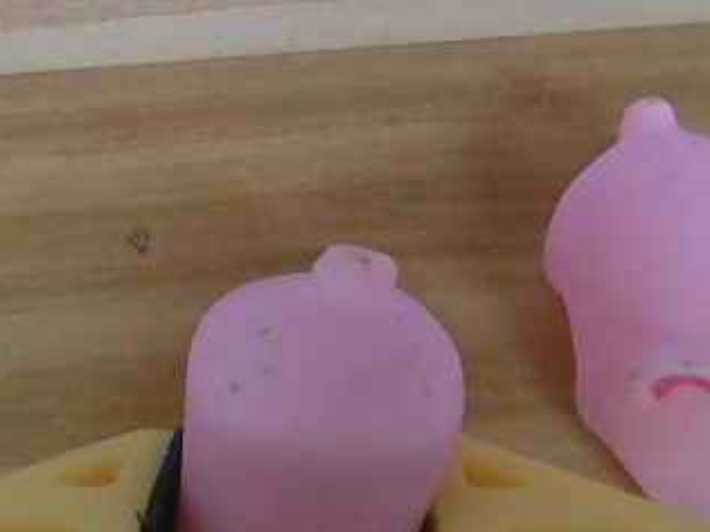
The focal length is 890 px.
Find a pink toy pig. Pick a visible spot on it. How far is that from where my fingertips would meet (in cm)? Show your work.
Where the fingertips would meet: at (292, 420), depth ≈ 9.5 cm
Pink toy pig: at (323, 404), depth ≈ 7.3 cm
Ahead = object depth - fingertip depth = 7.3 - 9.5 = -2.2 cm
Right of the fingertips ≈ 0.2 cm
Down from the fingertips ≈ -0.8 cm
Total distance = √(ahead² + right² + down²) = √((-2.2)² + 0.2² + (-0.8)²) = 2.3 cm
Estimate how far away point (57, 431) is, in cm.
11.2
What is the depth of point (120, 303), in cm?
12.1
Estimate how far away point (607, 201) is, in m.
0.108
